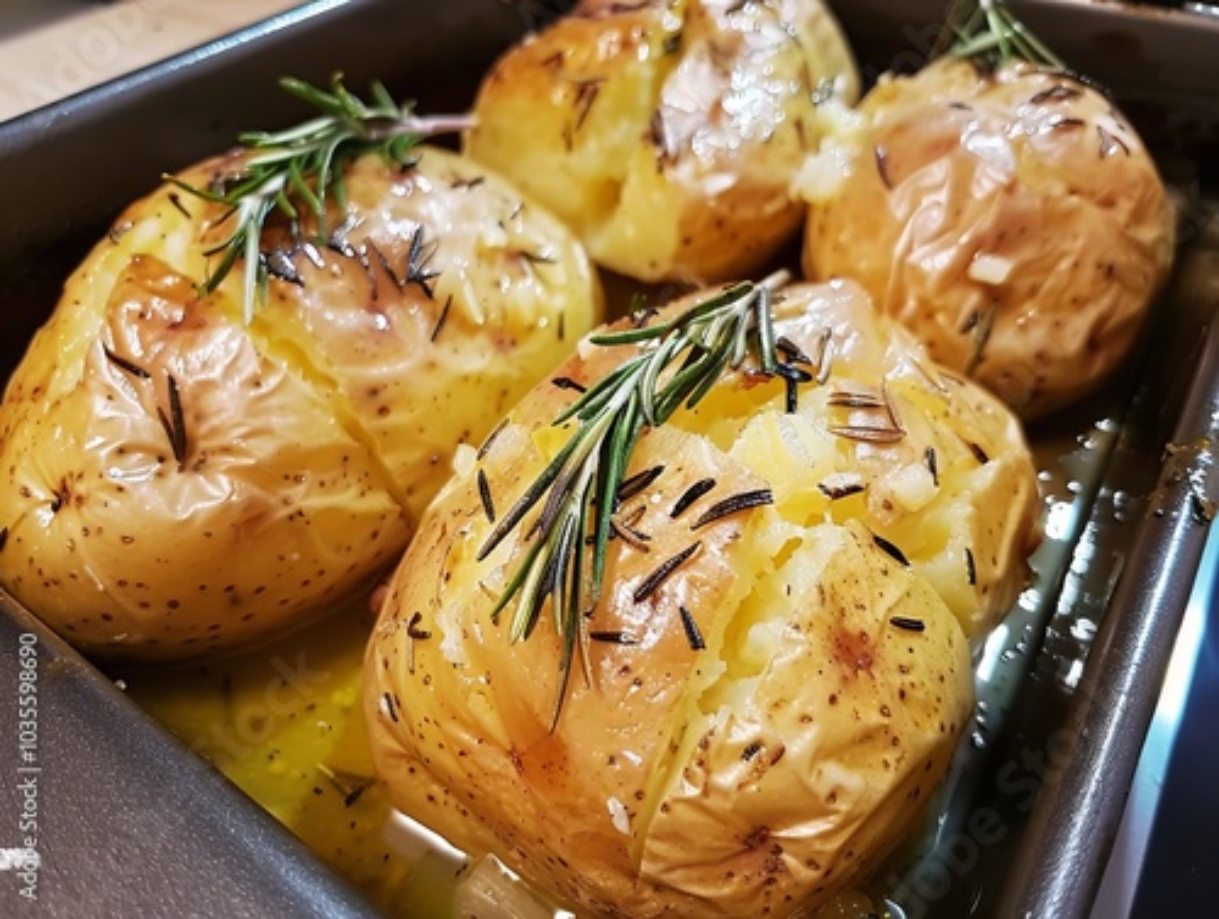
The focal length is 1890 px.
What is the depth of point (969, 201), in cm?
32.3
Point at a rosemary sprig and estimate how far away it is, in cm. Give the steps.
Pixel: (610, 452)
Endpoints: (513, 637), (776, 276)
Span in the image = sqrt((776 - 513)**2 + (637 - 276)**2) = 447 px
Real span ~ 6.0 cm
Depth = focal length * real span / span in the image = 1890 * 6.0 / 447 = 25.4 cm
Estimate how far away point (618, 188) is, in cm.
35.9
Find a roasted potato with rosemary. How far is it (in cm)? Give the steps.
Pixel: (703, 610)
Endpoints: (444, 834), (966, 381)
Span in the image = sqrt((966 - 444)**2 + (834 - 381)**2) = 691 px
Real span ~ 9.3 cm
Depth = focal length * real span / span in the image = 1890 * 9.3 / 691 = 25.4 cm
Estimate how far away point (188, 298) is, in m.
0.295
